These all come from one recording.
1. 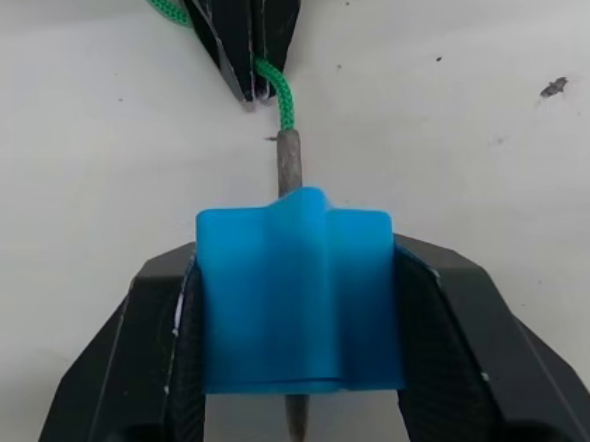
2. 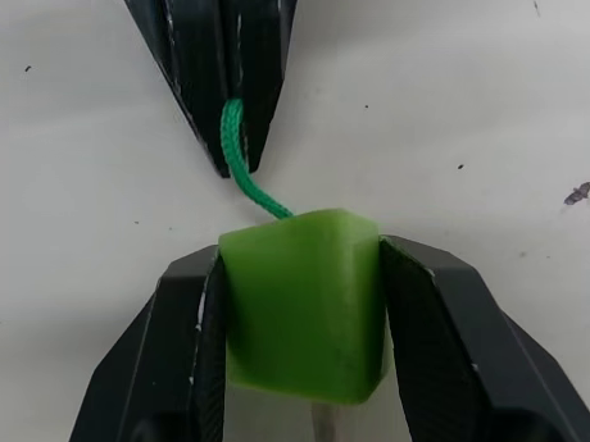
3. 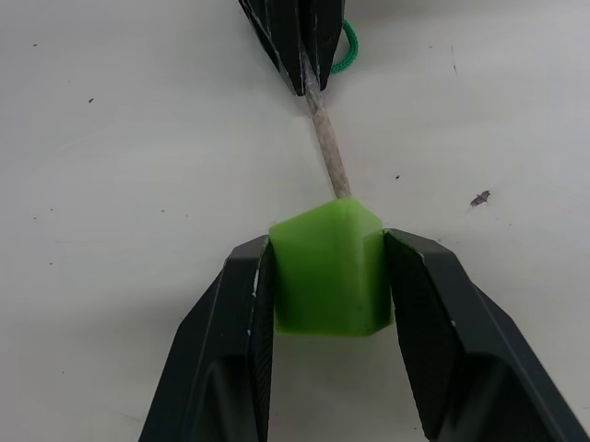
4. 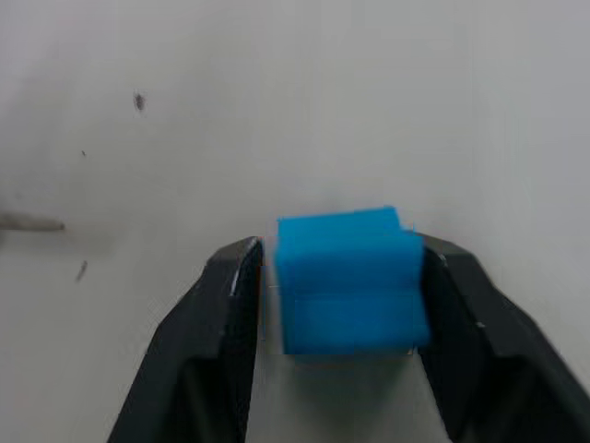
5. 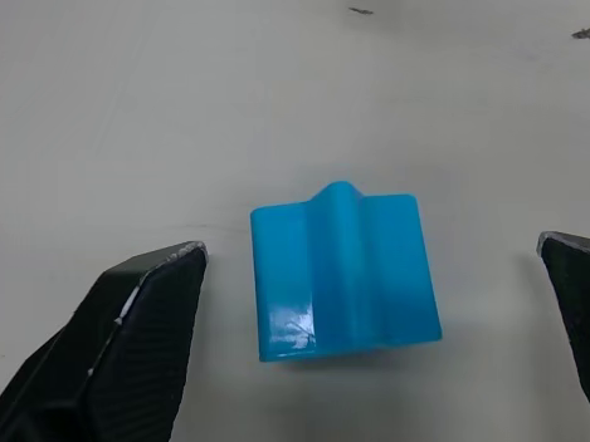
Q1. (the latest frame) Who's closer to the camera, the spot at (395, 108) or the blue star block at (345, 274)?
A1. blue star block at (345, 274)

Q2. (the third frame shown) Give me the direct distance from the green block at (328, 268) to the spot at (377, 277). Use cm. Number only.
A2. 1.3

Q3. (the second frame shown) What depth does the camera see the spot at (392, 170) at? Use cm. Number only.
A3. 10.4

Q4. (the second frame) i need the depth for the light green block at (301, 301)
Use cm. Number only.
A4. 8.1

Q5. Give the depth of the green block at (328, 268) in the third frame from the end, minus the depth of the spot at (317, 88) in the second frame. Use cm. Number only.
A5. -2.4

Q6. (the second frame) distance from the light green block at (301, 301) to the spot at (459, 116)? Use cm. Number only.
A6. 5.5

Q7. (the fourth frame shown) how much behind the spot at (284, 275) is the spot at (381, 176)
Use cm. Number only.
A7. 3.4

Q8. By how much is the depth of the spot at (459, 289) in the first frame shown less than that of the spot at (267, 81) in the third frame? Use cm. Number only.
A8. 4.3

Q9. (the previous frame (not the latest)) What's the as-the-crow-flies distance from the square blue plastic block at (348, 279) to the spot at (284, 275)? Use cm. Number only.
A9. 1.4

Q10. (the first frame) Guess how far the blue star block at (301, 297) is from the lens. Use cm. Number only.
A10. 7.9

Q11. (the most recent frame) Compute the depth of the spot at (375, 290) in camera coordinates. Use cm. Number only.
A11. 8.5

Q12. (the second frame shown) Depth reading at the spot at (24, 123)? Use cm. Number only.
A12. 10.2

